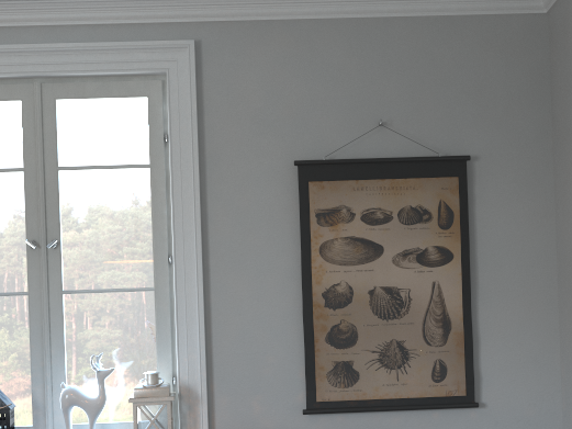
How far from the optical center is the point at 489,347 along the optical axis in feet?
14.2

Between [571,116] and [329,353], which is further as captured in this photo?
[329,353]

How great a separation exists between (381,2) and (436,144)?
0.68m

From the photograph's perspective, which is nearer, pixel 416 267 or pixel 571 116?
pixel 571 116

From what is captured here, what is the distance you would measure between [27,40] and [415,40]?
1.73 m

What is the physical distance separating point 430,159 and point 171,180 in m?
1.16

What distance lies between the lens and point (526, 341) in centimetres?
432

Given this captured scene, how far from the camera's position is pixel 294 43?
14.7 feet

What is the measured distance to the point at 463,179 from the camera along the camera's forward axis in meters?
4.35

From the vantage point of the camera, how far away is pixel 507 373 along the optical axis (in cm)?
431

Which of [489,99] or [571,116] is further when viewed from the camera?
[489,99]

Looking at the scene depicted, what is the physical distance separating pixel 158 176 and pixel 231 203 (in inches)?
14.0

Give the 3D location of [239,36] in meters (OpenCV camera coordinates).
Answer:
(-0.20, -0.80, 4.48)

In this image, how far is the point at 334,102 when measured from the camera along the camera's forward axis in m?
4.44

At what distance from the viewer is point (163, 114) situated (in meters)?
4.51

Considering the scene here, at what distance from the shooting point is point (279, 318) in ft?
14.3

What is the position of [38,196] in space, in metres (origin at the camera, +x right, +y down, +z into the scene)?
(-1.10, -0.07, 4.49)

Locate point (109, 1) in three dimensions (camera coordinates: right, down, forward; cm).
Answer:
(-77, -93, 444)

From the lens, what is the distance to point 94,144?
4514mm

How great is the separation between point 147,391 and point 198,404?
26 centimetres

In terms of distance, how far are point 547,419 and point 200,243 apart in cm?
176
